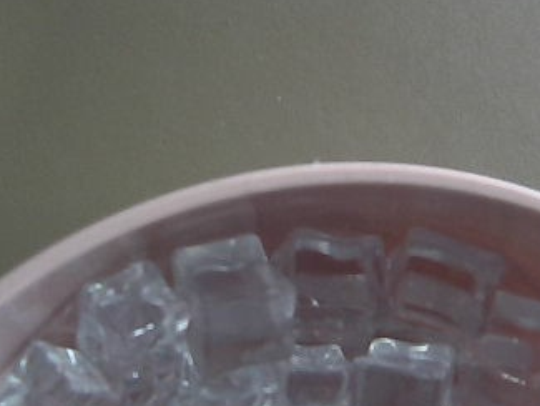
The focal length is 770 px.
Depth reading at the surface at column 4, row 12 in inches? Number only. 8.6
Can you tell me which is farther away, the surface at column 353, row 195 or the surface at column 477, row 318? surface at column 477, row 318
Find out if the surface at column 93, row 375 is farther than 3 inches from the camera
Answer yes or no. yes
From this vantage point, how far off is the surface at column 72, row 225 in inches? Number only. 8.9
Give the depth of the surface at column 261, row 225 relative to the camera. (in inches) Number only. 6.7
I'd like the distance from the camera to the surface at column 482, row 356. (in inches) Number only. 7.2
